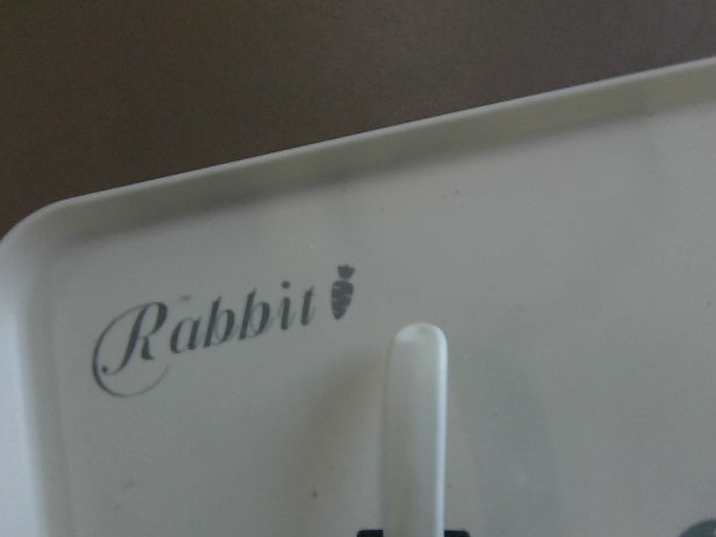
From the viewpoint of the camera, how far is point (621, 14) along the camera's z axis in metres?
0.187

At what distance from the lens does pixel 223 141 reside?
188 mm

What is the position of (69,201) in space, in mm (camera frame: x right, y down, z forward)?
(-92, -21, 174)

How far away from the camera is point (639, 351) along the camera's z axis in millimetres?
166

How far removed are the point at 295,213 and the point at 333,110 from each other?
0.039m

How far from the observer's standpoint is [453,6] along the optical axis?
0.191 metres

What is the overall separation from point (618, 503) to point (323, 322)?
10.2cm

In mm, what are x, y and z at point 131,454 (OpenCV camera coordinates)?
(-70, 58, 170)

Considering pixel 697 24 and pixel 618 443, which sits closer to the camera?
pixel 618 443

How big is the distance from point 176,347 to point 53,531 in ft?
0.213

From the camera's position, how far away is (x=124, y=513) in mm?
167

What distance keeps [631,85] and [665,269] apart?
0.061m

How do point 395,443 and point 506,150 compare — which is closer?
point 395,443

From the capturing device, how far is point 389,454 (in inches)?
5.80

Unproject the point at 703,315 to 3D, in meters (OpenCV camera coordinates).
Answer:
(0.107, 0.015, 0.167)

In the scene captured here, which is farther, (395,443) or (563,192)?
(563,192)

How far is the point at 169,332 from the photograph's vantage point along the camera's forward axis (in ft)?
0.576

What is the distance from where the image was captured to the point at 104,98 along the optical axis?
19.3 cm

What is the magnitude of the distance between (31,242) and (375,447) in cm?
12.6

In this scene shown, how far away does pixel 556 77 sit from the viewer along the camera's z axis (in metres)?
0.185

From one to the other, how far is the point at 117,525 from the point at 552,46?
0.210 metres
